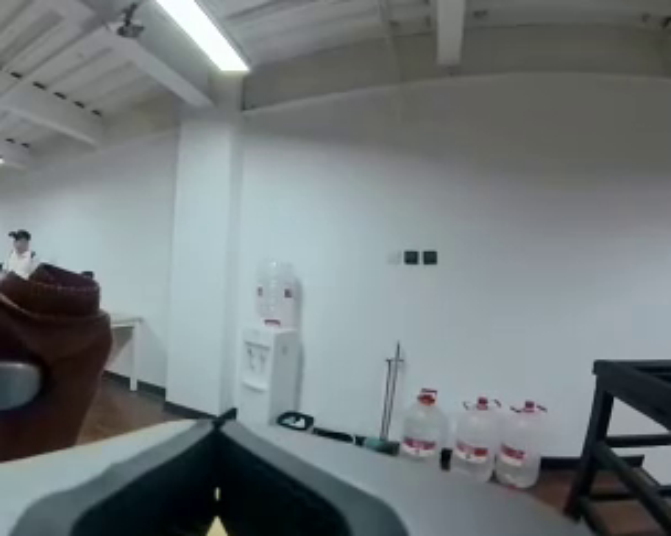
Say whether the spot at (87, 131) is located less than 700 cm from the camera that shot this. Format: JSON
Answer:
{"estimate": true}
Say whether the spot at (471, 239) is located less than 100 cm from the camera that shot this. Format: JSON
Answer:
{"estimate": false}
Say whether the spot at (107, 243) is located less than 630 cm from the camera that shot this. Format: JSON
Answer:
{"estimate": true}
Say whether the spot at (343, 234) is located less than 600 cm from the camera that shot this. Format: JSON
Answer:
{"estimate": true}
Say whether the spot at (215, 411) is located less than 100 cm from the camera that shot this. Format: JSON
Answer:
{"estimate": false}
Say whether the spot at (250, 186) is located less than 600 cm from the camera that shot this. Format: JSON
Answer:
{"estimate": true}
